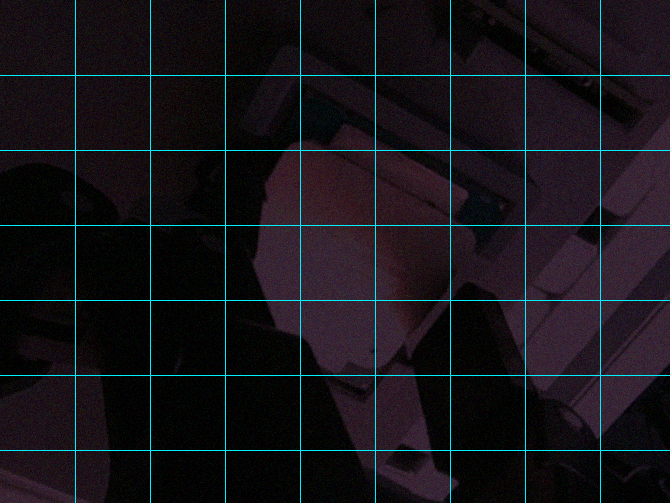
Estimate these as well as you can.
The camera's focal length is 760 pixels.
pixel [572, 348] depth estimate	0.188m.
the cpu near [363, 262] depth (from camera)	0.149m.
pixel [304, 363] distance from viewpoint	0.094m.
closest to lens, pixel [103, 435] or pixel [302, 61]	Pixel [302, 61].
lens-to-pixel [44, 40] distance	0.143m.
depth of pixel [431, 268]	0.152m.
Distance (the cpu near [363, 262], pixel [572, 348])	0.070m.
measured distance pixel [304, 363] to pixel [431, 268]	0.063m.
